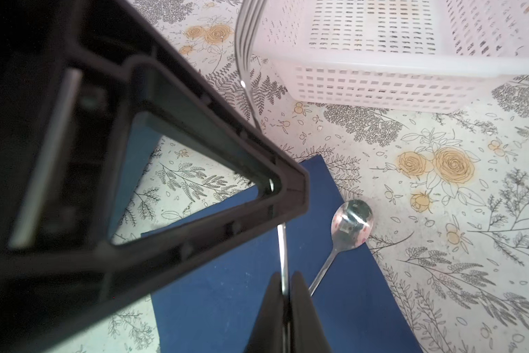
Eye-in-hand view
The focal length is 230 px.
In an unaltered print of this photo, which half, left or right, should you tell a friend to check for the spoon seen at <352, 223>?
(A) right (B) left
A
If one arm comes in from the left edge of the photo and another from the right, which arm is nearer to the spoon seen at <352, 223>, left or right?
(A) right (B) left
A
